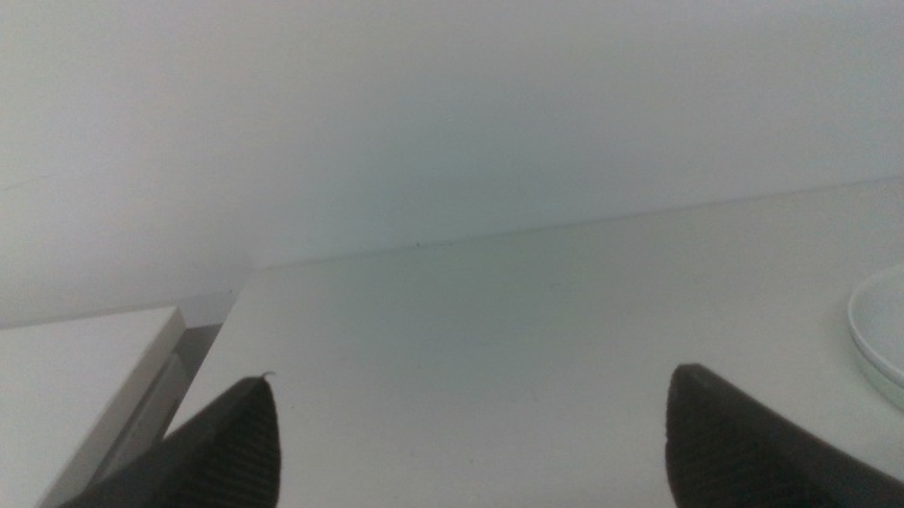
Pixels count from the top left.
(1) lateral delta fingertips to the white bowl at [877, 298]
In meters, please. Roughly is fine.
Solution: That's 0.29 m to the right.
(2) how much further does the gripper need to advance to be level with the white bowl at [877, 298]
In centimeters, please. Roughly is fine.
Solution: 29 cm.
